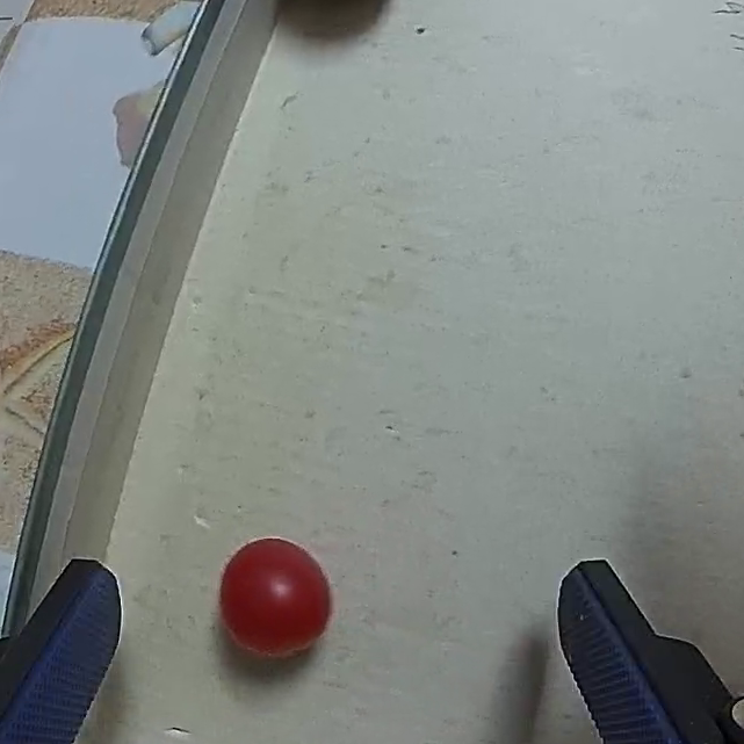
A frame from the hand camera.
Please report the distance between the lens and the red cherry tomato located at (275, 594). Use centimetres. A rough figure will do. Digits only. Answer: 12
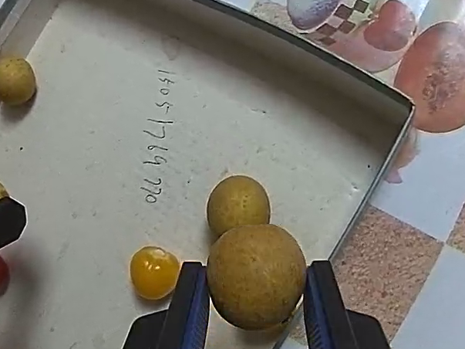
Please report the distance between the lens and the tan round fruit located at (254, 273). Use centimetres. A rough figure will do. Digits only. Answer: 11
